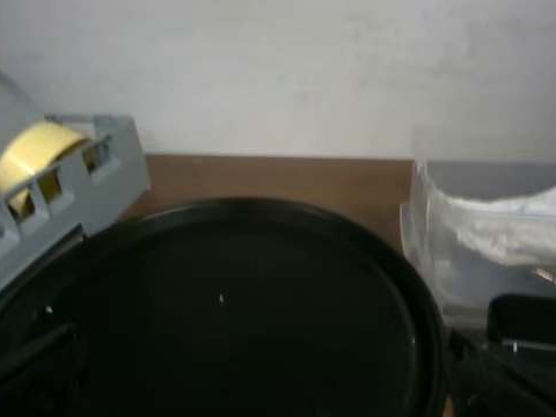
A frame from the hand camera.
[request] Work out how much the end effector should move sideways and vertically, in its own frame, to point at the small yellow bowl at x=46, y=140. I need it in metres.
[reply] left: 0.234 m, down: 0.030 m
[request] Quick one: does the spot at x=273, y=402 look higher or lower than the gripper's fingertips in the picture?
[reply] lower
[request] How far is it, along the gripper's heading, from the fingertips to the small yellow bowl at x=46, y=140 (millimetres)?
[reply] 320 mm
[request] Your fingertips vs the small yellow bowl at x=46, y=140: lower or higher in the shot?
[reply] lower
